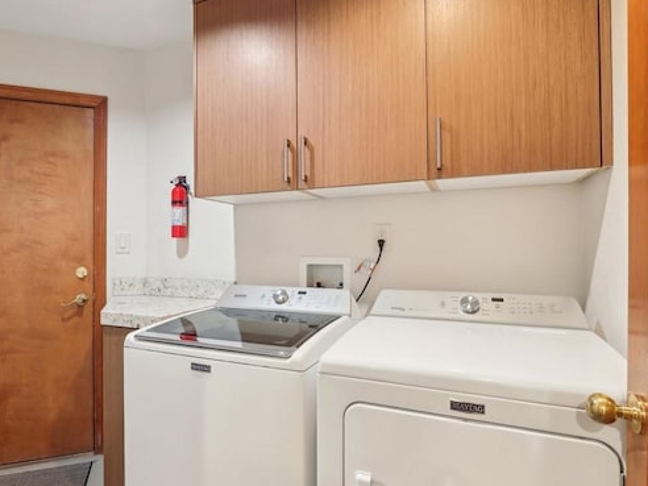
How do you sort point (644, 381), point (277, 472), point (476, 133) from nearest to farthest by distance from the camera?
point (644, 381)
point (277, 472)
point (476, 133)

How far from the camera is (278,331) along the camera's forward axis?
56.0 inches

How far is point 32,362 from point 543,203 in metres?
2.67

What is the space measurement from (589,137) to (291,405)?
118cm

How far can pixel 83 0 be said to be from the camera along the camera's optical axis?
6.00 ft

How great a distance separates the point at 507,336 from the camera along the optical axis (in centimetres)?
131

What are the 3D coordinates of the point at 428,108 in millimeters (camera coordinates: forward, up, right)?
(1384, 455, 349)

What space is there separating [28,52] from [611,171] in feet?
9.16

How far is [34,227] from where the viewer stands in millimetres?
2105

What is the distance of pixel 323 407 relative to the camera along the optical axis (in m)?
1.07

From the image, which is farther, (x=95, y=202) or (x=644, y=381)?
(x=95, y=202)

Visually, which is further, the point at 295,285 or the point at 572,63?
the point at 295,285

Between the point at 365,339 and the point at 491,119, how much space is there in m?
0.81

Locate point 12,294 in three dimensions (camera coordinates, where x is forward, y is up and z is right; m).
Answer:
(2.06, -0.29, -1.74)

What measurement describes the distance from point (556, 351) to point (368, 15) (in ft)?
4.14

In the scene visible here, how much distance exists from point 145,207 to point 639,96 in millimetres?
2320

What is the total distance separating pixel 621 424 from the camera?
848mm

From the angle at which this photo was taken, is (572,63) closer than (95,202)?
Yes

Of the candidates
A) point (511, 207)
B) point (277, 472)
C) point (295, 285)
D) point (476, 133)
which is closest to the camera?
point (277, 472)

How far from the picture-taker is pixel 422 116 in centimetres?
139

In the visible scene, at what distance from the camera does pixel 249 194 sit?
1656 mm

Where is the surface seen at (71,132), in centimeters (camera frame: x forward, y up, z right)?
(220, 65, -148)

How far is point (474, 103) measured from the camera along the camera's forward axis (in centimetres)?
134
